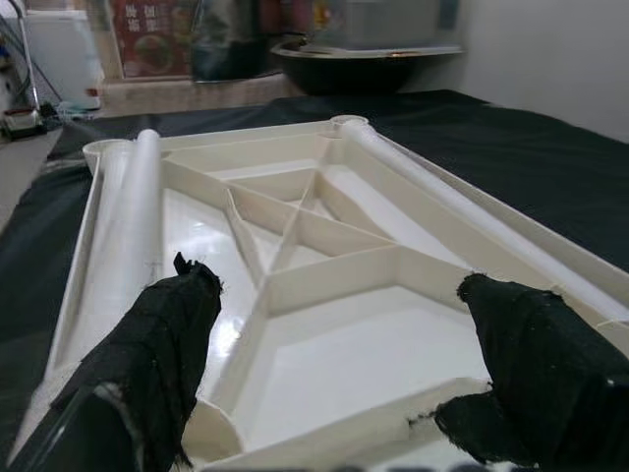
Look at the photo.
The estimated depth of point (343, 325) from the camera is 0.27 metres.
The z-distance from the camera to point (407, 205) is 0.40 metres.
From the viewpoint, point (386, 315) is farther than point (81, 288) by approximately 0.04 metres.
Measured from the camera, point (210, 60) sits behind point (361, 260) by 0.72 metres.
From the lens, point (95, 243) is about 0.27 metres away.
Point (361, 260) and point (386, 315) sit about 0.04 metres from each other.
